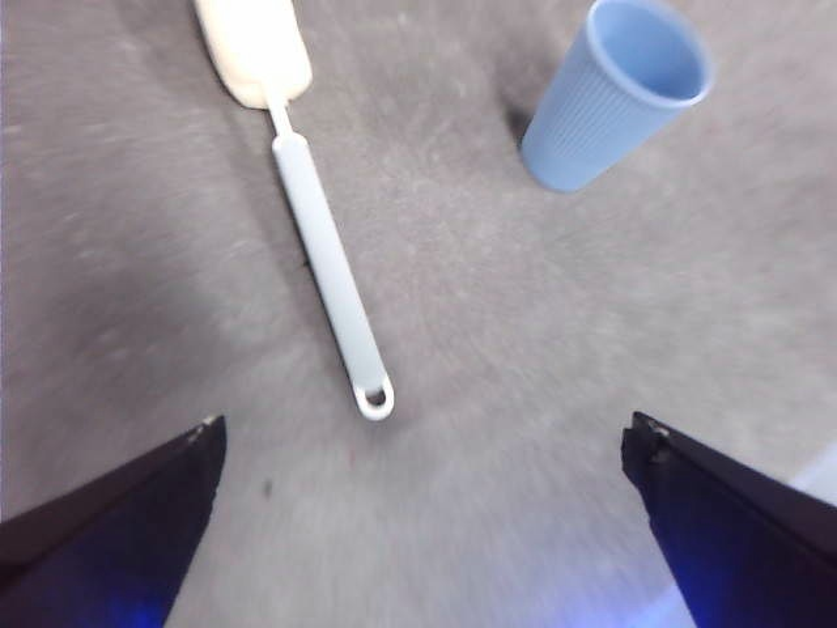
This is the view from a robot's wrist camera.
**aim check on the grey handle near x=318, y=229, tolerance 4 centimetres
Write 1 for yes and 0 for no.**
0

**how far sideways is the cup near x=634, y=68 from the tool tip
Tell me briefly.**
Probably 13.6 centimetres to the right.

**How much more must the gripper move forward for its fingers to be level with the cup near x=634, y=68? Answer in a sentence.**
The cup near x=634, y=68 is 30.8 centimetres ahead.

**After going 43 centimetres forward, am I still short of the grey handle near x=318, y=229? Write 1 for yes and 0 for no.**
0

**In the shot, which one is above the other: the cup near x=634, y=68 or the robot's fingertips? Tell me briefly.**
The cup near x=634, y=68 appears above the robot's fingertips in the shot.

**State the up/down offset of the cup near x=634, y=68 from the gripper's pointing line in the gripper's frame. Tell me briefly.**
Just 8.6 centimetres up.

